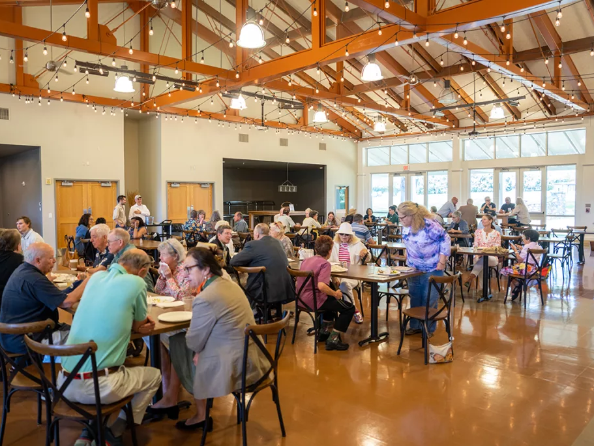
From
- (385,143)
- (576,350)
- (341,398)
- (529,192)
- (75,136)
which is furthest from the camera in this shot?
(385,143)

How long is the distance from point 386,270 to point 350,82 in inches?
444

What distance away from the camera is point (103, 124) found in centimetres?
1222

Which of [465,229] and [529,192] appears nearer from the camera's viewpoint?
[465,229]

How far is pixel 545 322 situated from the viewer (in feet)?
18.6

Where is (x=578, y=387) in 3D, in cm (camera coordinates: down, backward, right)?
(128, -372, 220)

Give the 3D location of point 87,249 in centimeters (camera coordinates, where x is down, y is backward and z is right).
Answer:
(44, -770, -344)

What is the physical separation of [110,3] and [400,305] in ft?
36.3

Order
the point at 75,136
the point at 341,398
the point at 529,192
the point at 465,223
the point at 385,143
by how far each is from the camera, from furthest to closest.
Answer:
the point at 385,143, the point at 529,192, the point at 75,136, the point at 465,223, the point at 341,398

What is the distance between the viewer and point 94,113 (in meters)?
12.1

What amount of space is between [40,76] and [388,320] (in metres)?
10.1

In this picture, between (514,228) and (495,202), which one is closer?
(514,228)

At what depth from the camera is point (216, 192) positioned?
1465cm

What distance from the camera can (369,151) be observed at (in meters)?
19.3

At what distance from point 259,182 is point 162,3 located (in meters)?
12.7

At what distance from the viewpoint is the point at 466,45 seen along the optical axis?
7635mm

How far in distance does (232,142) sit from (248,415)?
12.5 meters

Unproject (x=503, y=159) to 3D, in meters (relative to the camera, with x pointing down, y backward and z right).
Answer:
(-2.10, -15.75, 6.85)

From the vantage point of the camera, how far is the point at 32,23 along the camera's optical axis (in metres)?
10.9

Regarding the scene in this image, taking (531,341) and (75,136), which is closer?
(531,341)

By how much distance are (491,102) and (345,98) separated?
3558mm

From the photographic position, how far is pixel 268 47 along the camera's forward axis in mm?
13989

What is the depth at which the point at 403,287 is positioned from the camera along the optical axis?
20.8 ft
